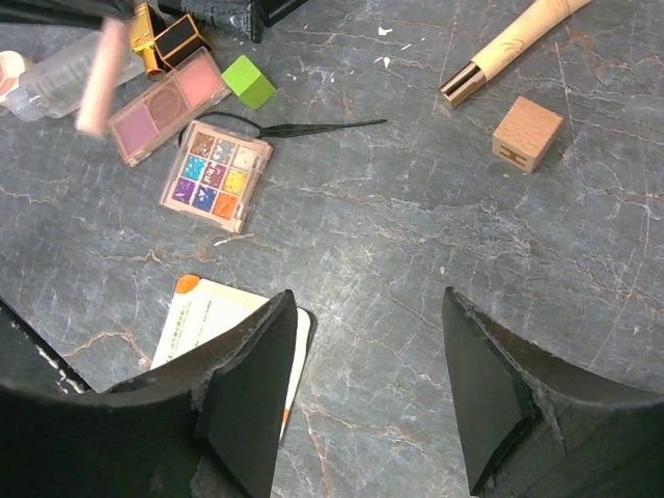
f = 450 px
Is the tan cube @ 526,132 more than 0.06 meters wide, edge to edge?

nope

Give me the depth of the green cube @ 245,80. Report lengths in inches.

12.8 inches.

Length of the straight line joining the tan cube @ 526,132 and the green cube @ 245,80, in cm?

That's roughly 20.1 centimeters.

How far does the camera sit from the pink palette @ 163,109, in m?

Approximately 0.360 meters.

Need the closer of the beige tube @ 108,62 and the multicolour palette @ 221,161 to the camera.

The beige tube is closest.

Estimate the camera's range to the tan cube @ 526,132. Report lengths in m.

I'd say 0.265 meters.

